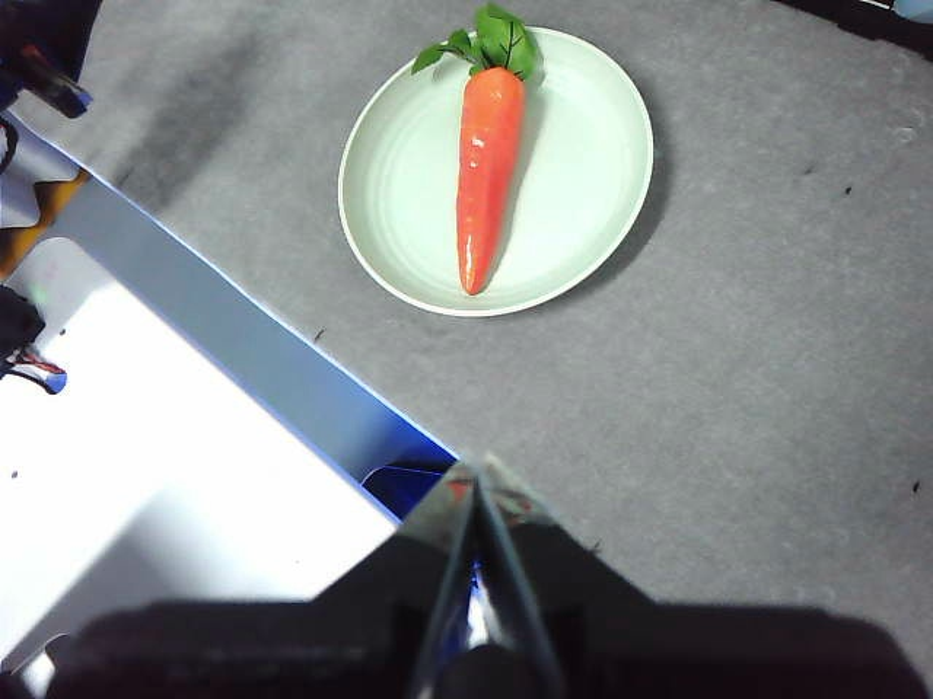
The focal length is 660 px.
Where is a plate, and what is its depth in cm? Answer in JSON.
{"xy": [580, 181], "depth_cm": 41.5}
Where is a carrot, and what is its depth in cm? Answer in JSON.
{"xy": [500, 51], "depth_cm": 41.5}
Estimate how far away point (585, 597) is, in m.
0.080
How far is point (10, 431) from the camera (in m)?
0.467
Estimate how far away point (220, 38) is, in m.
0.526
